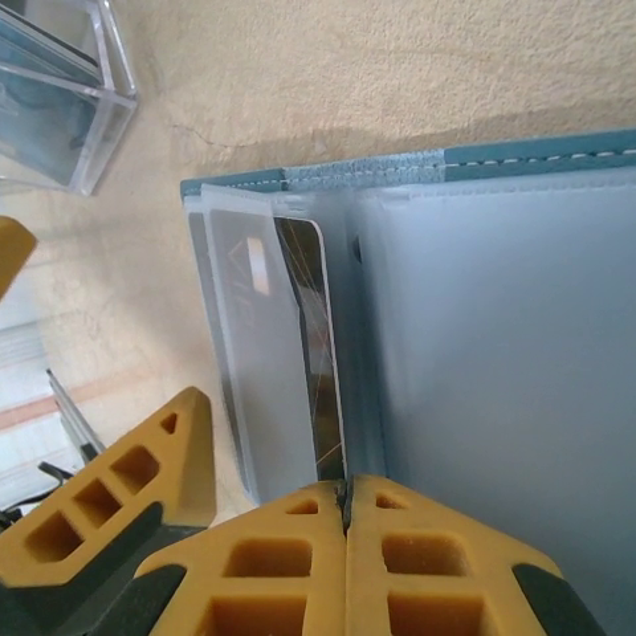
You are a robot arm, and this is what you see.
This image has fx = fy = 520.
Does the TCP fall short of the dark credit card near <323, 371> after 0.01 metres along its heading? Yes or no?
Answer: Yes.
